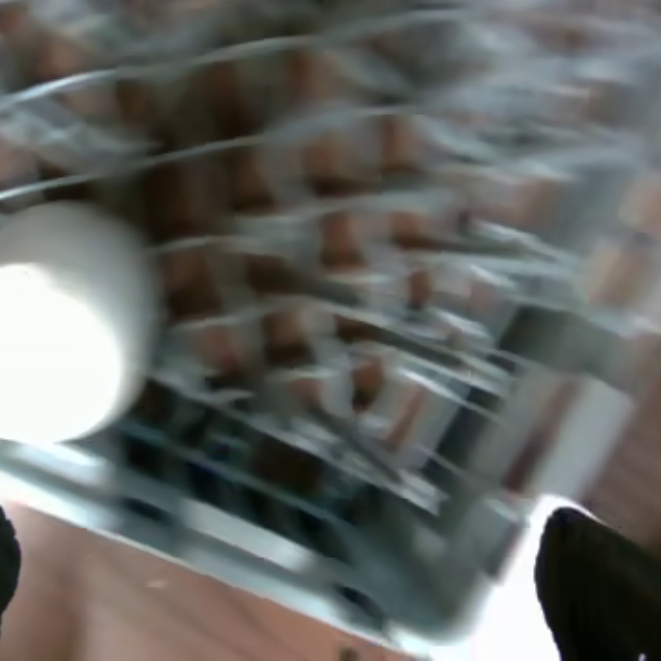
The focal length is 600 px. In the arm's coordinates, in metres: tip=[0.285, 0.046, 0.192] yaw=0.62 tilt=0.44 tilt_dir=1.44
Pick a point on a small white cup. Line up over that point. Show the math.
Small white cup: pixel (39, 322)
Spot straight below the gripper: (139, 345)
Gap right in the image ≈ -0.037 m
Gap up in the image ≈ 0.024 m
Image right, in the arm's axes = (cos(yaw), sin(yaw)) = (cos(0.62), sin(0.62)) = (0.814, 0.581)
Image up, in the arm's axes = (-sin(yaw), cos(yaw)) = (-0.581, 0.814)
Move = gap right × image right + gap up × image up = -0.037 × (0.814, 0.581) + 0.024 × (-0.581, 0.814) = (-0.044, -0.002) m
New position = tip + move = (0.285, 0.046) + (-0.044, -0.002) = (0.241, 0.044) m
Distance to move = √((-0.044)² + (-0.002)²) = 0.044 m
Lined up before the move (within 0.02 m)? 0.044 ≥ 0.02, so no
